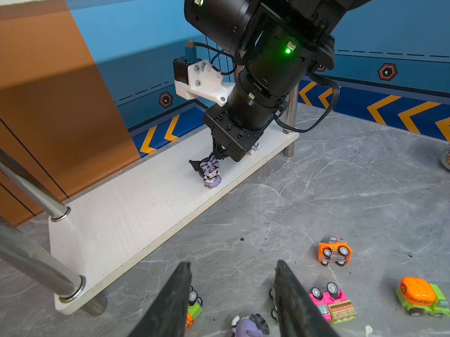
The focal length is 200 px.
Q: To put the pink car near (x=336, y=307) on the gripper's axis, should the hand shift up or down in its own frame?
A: Move down.
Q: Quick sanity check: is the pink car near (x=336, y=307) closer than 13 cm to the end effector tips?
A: no
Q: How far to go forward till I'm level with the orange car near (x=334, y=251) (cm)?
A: Approx. 13.8 cm.
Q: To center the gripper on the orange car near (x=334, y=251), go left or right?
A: The orange car near (x=334, y=251)? right.
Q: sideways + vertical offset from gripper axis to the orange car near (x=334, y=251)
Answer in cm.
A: It's 15.1 cm right and 15.4 cm down.
